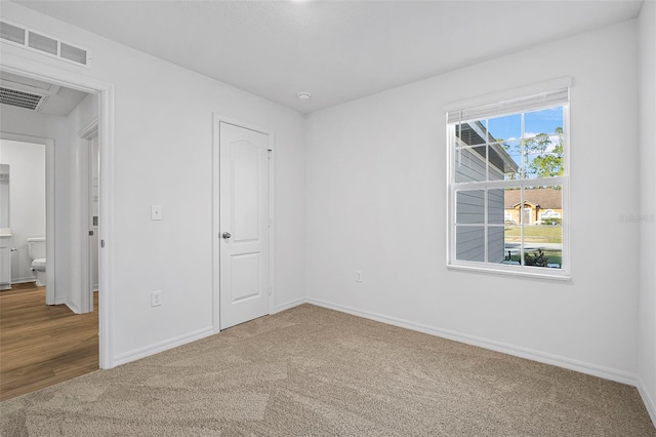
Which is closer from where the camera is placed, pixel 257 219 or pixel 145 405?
pixel 145 405

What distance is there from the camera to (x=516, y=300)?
2764 millimetres

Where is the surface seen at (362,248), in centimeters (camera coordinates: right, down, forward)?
(40, 35, 383)

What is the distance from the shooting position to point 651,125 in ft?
6.45

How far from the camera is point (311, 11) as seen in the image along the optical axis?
87.0 inches

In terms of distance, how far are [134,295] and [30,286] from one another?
4.36 metres

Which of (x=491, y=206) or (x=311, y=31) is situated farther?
(x=491, y=206)

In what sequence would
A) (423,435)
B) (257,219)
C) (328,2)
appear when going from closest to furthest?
(423,435) → (328,2) → (257,219)

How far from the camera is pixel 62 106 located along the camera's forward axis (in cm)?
391

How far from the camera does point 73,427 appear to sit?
1.82m

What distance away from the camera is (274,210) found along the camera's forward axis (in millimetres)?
3975

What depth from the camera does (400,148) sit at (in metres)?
3.49

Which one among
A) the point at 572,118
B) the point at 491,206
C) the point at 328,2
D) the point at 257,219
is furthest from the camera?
the point at 257,219

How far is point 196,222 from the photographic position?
3.15 meters

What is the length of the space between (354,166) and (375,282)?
4.52ft

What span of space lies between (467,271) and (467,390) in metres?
1.12

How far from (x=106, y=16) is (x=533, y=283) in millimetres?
3775

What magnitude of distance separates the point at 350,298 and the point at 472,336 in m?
1.42

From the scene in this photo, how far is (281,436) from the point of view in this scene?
5.75 ft

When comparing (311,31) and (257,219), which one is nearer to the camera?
(311,31)

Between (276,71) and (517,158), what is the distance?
2.34 m

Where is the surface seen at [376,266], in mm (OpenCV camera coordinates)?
(551, 539, 3691)

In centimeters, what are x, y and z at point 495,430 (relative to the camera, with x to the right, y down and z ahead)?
(93, 117, 181)
